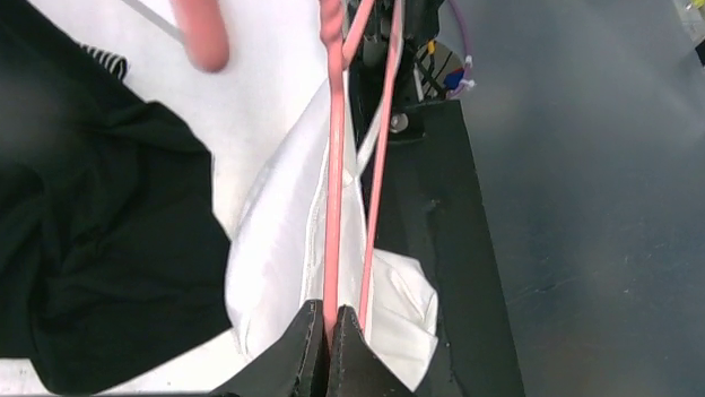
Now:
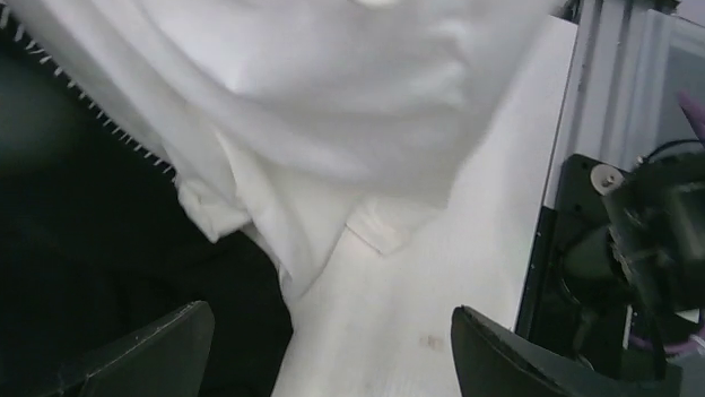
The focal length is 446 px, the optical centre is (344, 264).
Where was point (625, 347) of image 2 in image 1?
[420, 99]
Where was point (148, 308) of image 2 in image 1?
[112, 149]
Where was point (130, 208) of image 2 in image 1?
[78, 77]
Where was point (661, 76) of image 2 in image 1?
out of view
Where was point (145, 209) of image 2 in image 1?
[87, 79]
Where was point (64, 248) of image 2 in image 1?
[49, 101]
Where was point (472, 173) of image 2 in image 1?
[290, 33]
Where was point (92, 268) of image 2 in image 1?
[67, 127]
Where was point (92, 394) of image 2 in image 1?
on the gripper
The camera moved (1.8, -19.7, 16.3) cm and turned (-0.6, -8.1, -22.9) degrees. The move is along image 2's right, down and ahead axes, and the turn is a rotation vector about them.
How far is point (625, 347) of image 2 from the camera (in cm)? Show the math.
In image 1: (420, 99)
Lens distortion: small
Corrected for the turn = (420, 99) rotated by (0.6, 8.1, 22.9) degrees = (549, 144)
Parallax in y = 144 − 347 = -203 px
Pixels from centre = 144 − 264 = -120 px
Depth = (focal length × move down − pixels from centre × move ahead) / parallax = (446 × (-19.7) − (-120) × 16.3) / (-203) = (-8786.2 − (-1956)) / (-203) = -6830.2 / (-203) = 33.6 cm
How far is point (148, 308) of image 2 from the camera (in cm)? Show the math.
In image 1: (112, 149)
Lens distortion: small
Corrected for the turn = (112, 149) rotated by (0.6, 8.1, 22.9) degrees = (244, 85)
Parallax in y = 85 − 308 = -223 px
Pixels from centre = 85 − 264 = -179 px
Depth = (focal length × move down − pixels from centre × move ahead) / parallax = (446 × (-19.7) − (-179) × 16.3) / (-223) = (-8786.2 − (-2917.7)) / (-223) = -5868.5 / (-223) = 26.3 cm
